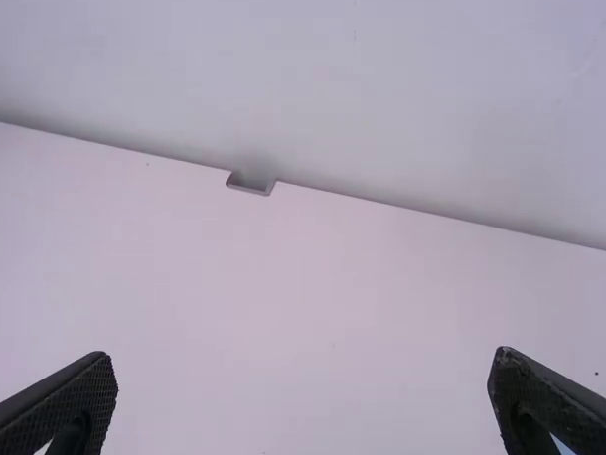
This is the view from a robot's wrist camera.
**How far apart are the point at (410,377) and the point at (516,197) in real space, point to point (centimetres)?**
25.5

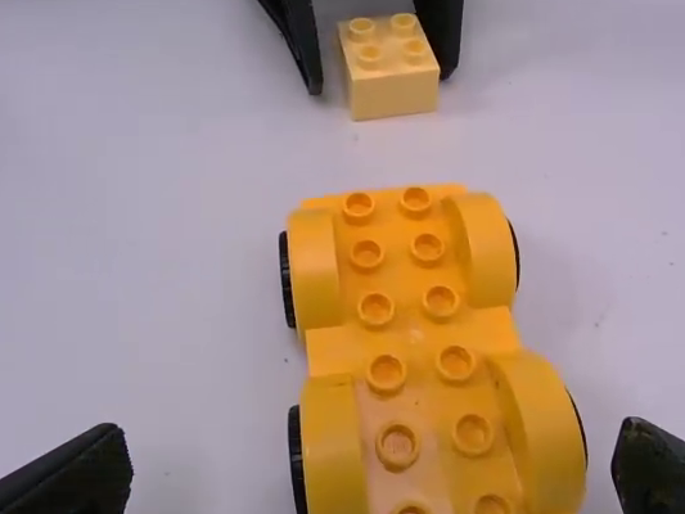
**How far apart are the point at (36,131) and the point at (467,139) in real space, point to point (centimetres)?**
16.2

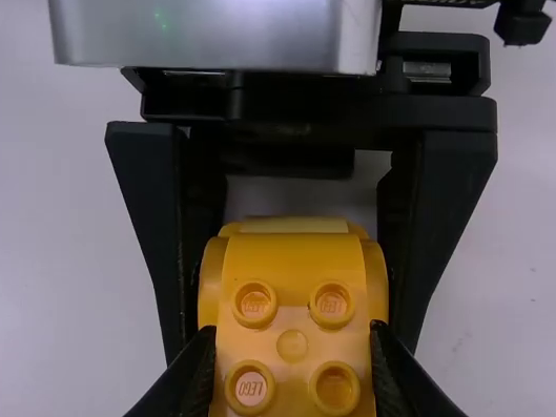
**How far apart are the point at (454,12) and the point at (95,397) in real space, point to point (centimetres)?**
23.6

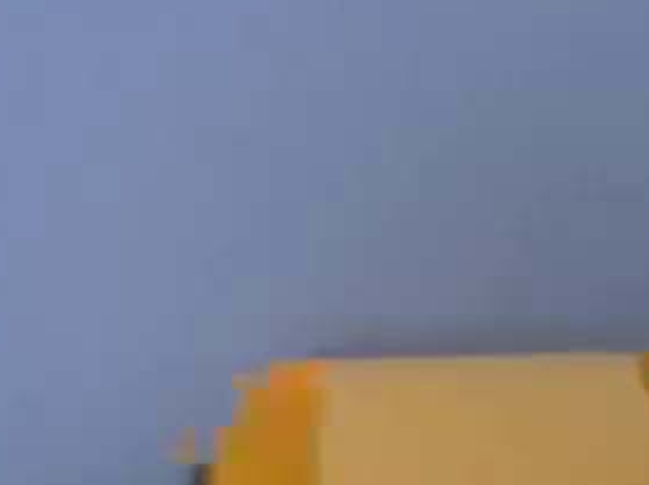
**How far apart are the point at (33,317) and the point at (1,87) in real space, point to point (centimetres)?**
3.2

